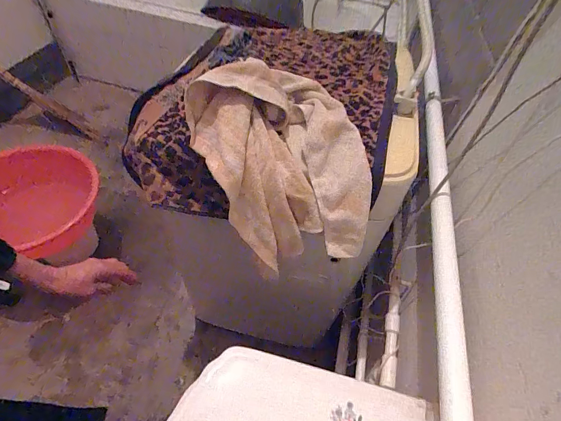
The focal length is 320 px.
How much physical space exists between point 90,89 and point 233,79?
5.519 ft

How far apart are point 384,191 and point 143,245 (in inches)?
51.81

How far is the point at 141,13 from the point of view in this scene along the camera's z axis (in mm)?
1655

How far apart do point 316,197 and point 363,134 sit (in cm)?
14.2

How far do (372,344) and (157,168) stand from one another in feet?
2.00

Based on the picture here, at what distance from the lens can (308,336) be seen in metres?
1.12

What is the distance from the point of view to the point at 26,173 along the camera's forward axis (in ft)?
5.15

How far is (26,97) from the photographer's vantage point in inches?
61.86

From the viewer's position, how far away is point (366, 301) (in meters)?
0.83

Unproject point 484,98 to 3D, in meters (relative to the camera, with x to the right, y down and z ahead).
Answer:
(0.375, -0.206, 0.594)

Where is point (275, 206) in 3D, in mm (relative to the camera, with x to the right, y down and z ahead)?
(-8, -6, 483)

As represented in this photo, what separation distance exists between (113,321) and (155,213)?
0.53 meters

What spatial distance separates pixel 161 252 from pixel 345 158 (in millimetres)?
1255

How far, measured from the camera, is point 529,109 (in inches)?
17.13

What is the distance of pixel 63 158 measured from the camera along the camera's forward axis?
48.55 inches

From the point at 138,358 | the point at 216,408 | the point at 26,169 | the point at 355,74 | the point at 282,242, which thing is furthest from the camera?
the point at 26,169

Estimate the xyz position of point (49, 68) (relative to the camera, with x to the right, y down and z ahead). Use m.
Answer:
(-1.252, -0.770, 1.751)

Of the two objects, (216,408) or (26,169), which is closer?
(216,408)

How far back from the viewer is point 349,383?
46.1 cm

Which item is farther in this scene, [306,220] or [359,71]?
[359,71]

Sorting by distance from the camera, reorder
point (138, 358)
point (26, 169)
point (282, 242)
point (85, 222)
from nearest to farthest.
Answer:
1. point (282, 242)
2. point (138, 358)
3. point (85, 222)
4. point (26, 169)

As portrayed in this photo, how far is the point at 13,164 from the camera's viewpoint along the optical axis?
1.57 metres
